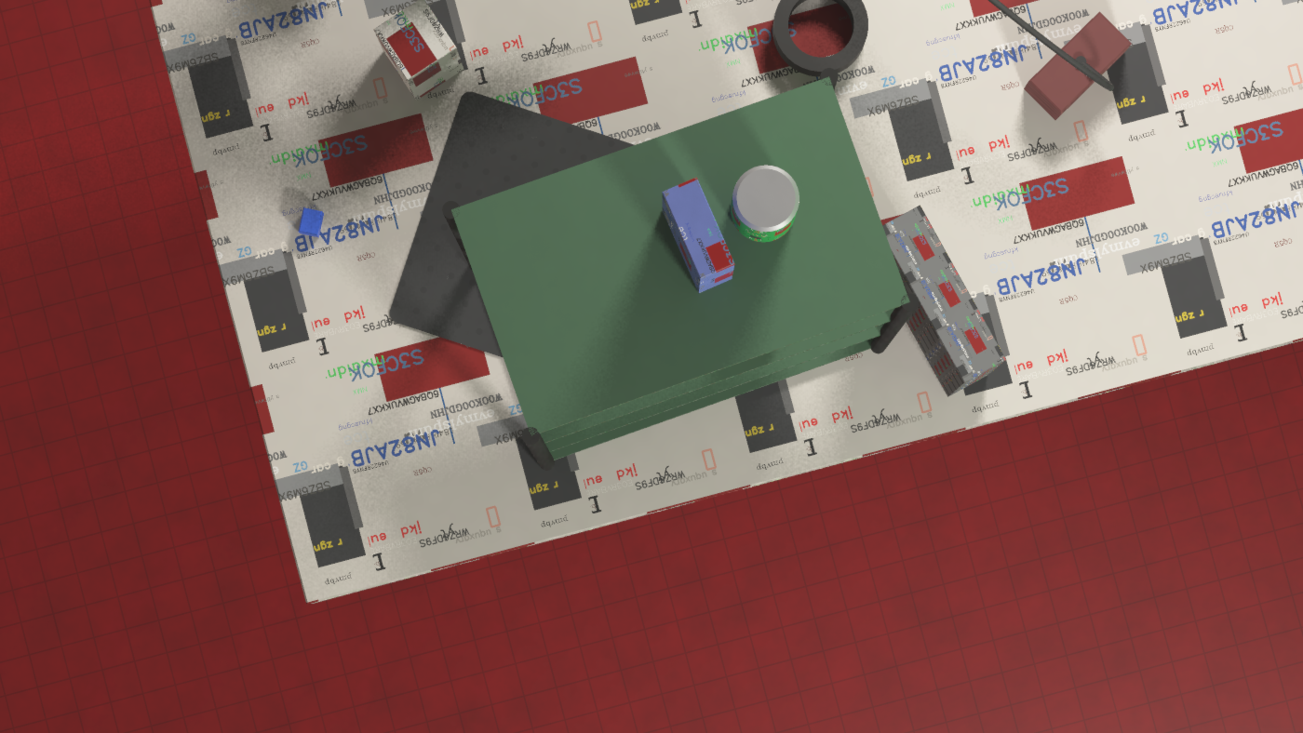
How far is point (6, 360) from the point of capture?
6000 mm

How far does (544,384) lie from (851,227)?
1.141ft

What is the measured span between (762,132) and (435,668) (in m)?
1.601

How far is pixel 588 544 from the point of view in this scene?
5.983m

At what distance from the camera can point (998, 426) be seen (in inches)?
235.91

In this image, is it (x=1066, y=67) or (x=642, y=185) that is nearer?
(x=642, y=185)

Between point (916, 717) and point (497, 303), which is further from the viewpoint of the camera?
point (916, 717)

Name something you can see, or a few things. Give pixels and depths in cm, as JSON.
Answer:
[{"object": "box", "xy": [941, 305], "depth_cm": 493.1}]

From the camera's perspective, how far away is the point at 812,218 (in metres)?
4.555

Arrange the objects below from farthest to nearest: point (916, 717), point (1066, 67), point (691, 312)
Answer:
point (916, 717)
point (1066, 67)
point (691, 312)

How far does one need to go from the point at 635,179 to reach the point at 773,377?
688mm

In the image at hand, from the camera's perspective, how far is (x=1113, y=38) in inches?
203.06

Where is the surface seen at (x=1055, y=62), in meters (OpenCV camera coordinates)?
(0.463, -0.348, 5.156)

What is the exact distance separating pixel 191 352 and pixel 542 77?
0.962m

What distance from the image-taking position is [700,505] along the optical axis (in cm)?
598.6

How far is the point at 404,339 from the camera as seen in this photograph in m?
5.214

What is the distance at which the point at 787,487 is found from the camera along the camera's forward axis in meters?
5.988

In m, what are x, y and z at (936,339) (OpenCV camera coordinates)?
(0.315, -0.029, 4.972)
